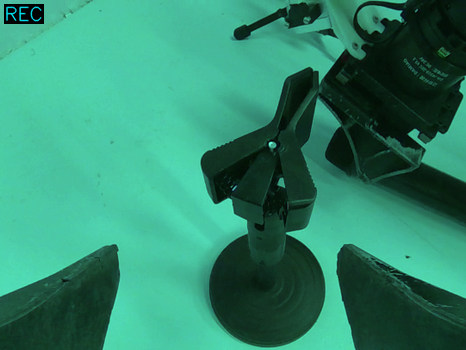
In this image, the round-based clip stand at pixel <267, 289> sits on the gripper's right.
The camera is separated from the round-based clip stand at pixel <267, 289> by 34.0 cm.
